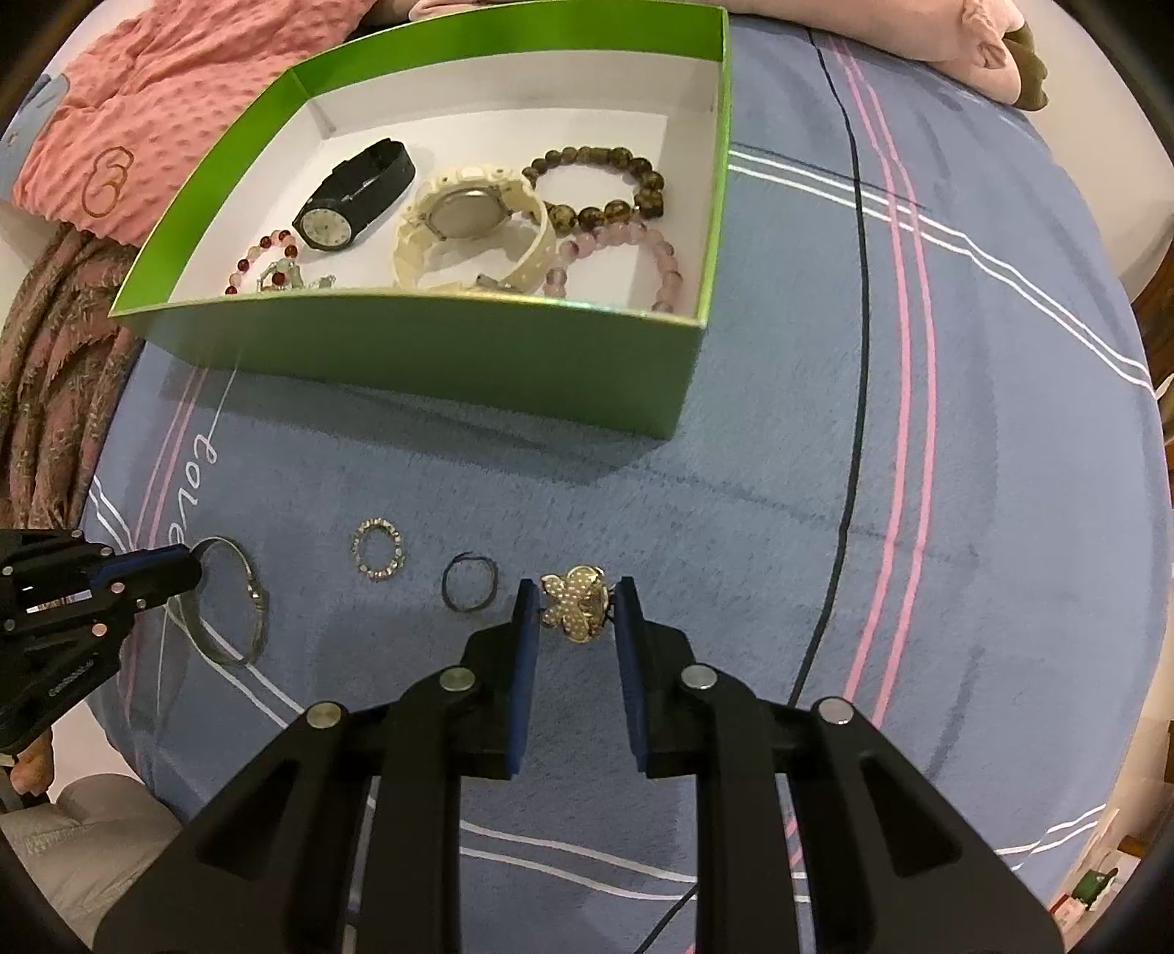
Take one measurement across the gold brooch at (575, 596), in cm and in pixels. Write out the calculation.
Physical size ≈ 2.2 cm
Edges: (574, 567), (577, 643)
Size in the image = sqrt((577 - 574)^2 + (643 - 567)^2) = 76 px
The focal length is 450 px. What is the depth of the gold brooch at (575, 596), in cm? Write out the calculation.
Depth = focal length * physical size / size in the image = 450 * 2.2 / 76 = 13.0 cm
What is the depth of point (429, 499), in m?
0.157
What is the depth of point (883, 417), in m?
0.145
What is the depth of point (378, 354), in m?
0.130
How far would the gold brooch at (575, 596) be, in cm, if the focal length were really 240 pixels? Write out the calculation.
Depth = focal length * physical size / size in the image = 240 * 2.2 / 76 = 6.9 cm
